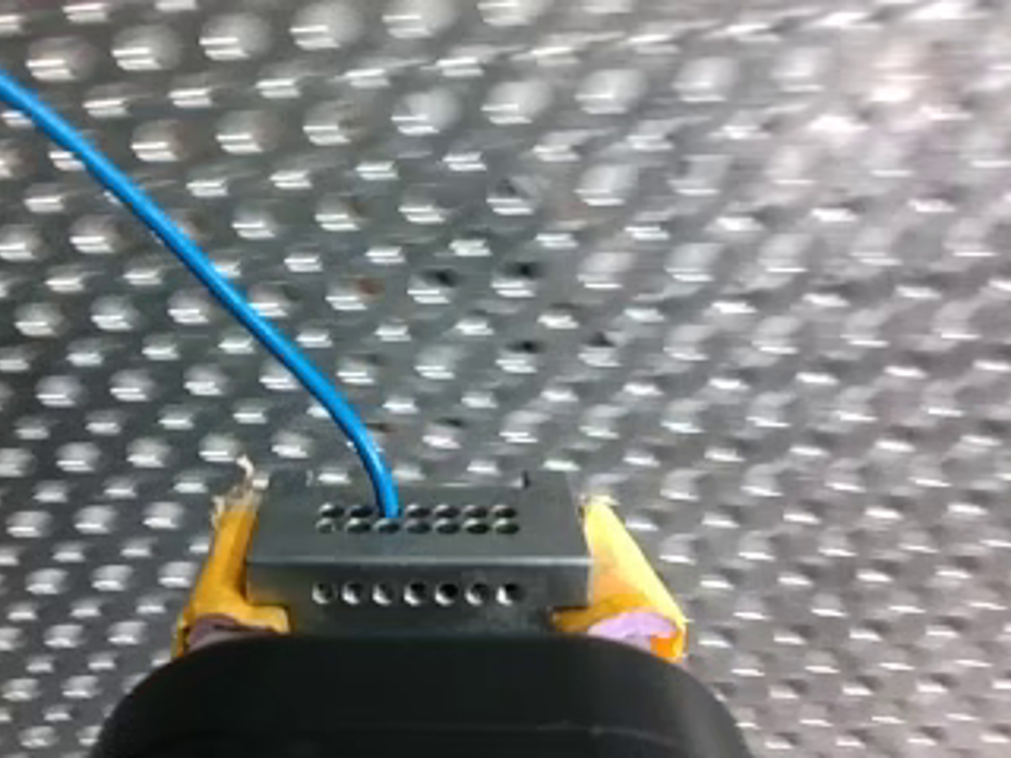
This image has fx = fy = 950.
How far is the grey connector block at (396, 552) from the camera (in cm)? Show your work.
Real size: about 4.1 cm
Edge pixels: (251, 552), (586, 552)
Size in pixels = 586 - 251 = 335 px
Depth = focal length * real size / size in pixels = 950 * 4.1 / 335 = 11.6 cm
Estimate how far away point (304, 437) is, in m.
0.250
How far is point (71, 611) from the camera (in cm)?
28.3
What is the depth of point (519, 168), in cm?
21.4
